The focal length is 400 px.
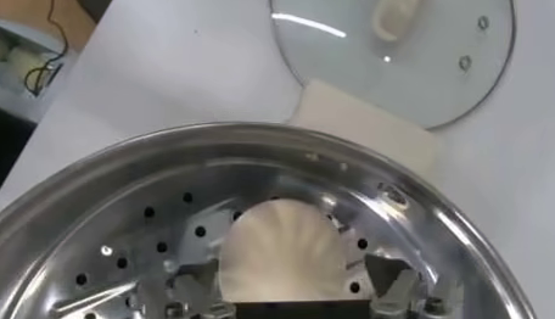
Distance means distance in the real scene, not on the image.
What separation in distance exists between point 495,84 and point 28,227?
0.468 m

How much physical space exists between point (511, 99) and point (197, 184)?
0.385m

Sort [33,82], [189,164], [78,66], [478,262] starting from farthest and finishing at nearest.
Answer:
[33,82] → [78,66] → [189,164] → [478,262]

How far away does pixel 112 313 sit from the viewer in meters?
0.233

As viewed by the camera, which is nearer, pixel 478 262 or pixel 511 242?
pixel 478 262

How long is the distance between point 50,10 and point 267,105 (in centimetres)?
112.7

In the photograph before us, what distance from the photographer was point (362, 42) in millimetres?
446

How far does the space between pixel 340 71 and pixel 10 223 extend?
34.0 cm

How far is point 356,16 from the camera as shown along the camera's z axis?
45.1 cm

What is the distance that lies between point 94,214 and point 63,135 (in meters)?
0.201

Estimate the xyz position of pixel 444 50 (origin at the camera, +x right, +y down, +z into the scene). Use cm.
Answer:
(18.8, -12.2, 45.4)

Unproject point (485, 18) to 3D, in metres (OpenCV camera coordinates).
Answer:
(0.241, -0.163, 0.468)

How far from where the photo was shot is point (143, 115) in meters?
0.405

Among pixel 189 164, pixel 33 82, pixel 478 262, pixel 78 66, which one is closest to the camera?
pixel 478 262

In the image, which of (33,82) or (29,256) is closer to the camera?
(29,256)

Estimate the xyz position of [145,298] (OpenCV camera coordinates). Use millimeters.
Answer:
(-53, 56, 158)

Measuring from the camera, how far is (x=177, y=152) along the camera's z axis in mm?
217

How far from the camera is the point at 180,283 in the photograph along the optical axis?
176mm

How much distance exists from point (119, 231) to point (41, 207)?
54mm

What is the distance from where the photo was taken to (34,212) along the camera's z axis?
193mm

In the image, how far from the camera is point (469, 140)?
0.438 metres

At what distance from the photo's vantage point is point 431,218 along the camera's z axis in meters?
0.234

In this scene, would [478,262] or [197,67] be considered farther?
[197,67]
